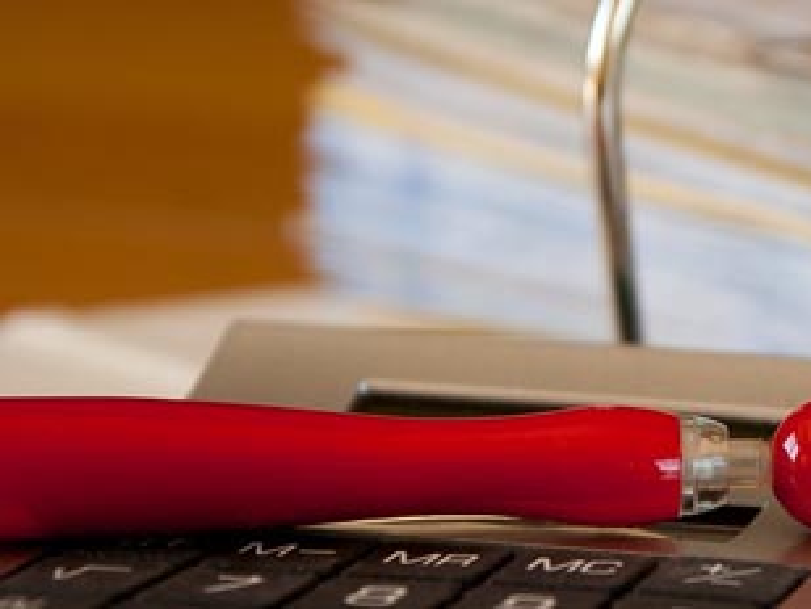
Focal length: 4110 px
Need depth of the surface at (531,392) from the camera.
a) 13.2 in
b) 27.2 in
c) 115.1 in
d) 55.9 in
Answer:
a)
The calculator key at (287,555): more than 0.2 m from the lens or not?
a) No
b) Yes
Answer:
b)
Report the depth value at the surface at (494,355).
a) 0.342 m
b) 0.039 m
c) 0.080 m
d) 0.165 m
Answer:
a)
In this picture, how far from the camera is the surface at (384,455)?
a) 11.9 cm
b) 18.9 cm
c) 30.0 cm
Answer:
c)
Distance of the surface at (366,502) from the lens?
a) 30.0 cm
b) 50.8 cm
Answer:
a)
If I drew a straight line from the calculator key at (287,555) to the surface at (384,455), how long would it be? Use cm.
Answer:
1.0 cm
